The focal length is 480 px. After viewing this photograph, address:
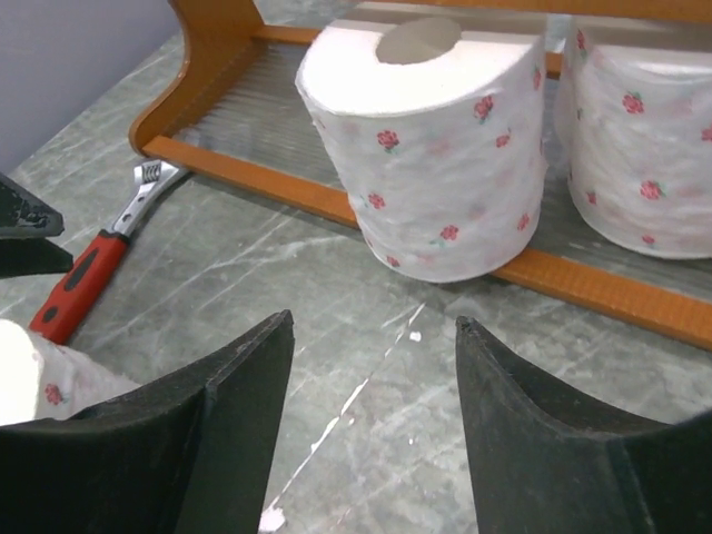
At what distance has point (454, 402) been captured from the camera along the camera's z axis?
0.849 feet

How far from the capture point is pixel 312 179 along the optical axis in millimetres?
379

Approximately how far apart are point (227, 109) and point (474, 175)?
0.323 m

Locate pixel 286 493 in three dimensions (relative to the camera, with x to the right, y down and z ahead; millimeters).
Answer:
(-37, 123, 264)

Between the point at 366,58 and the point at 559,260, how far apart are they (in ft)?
0.477

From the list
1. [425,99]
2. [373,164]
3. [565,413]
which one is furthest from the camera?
[373,164]

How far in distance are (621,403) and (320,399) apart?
16.3 centimetres

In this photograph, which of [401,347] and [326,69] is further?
[401,347]

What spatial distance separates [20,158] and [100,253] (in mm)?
314

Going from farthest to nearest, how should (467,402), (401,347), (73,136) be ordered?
1. (73,136)
2. (401,347)
3. (467,402)

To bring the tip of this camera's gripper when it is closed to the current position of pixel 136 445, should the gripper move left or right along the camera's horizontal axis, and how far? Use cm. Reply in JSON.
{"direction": "left", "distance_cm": 3.3}

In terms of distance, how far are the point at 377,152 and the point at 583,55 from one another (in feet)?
0.313

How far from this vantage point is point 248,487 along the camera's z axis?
0.107 metres

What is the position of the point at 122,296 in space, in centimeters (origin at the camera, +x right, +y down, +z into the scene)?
(-18.2, 2.3, 39.1)

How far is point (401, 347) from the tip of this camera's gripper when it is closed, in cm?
14.3

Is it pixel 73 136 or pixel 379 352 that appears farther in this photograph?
pixel 73 136

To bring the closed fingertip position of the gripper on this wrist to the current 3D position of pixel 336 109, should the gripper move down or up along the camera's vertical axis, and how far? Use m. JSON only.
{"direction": "up", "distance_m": 0.082}

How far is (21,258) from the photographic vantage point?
1.032 feet

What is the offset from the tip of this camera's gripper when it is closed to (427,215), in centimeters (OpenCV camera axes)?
(2.9, -4.2, 7.8)

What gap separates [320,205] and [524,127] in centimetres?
16.5

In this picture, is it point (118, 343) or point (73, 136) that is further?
point (73, 136)

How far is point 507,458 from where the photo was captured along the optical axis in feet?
0.259

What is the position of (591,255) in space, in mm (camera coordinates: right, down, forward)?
(138, -7, 273)

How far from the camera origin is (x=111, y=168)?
498 mm

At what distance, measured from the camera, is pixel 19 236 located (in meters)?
0.245

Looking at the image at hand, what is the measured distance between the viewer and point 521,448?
0.071 m

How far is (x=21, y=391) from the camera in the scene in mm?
208
